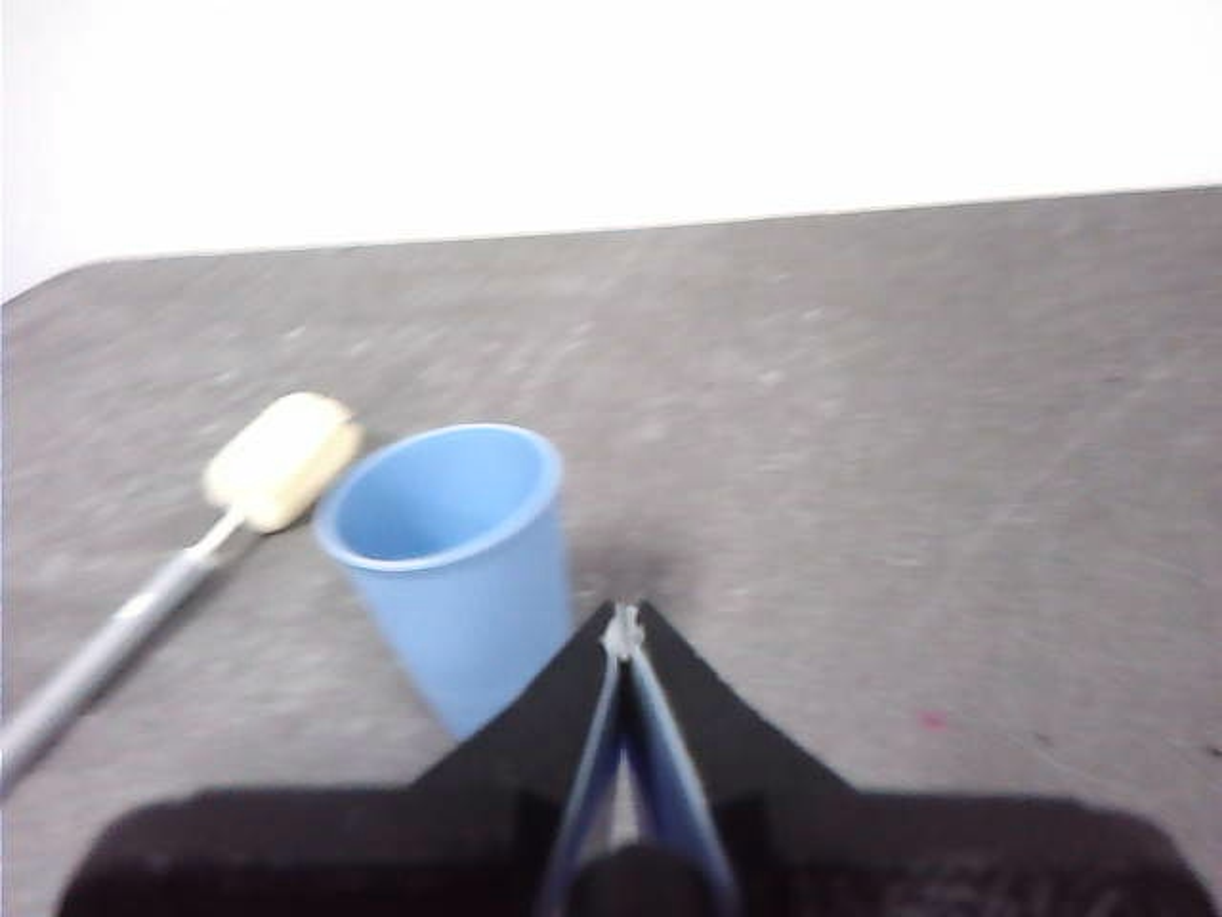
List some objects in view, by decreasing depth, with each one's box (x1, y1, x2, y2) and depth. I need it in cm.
brush with grey handle: [0, 394, 361, 799]; 46.7 cm
blue plastic cup: [315, 424, 573, 737]; 35.1 cm

